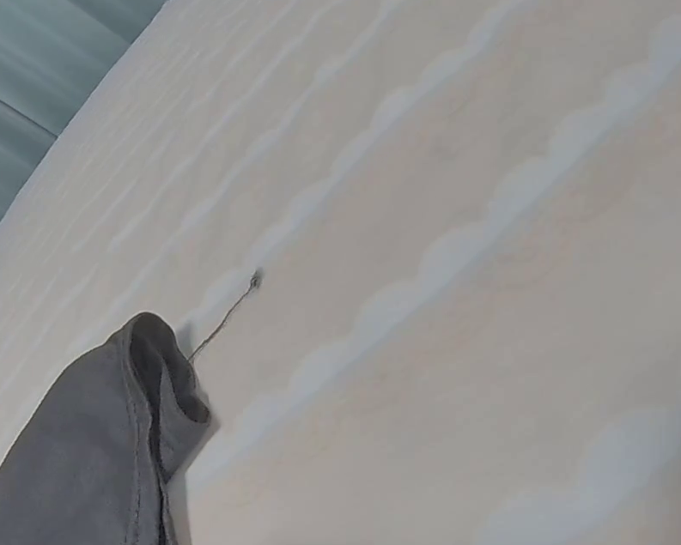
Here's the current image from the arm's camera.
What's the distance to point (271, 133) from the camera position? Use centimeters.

25.4cm

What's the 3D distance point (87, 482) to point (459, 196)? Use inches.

7.2in

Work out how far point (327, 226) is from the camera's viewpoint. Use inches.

7.2in

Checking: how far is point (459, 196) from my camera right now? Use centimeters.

15.4cm

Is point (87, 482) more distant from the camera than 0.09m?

yes

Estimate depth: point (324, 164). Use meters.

0.207m

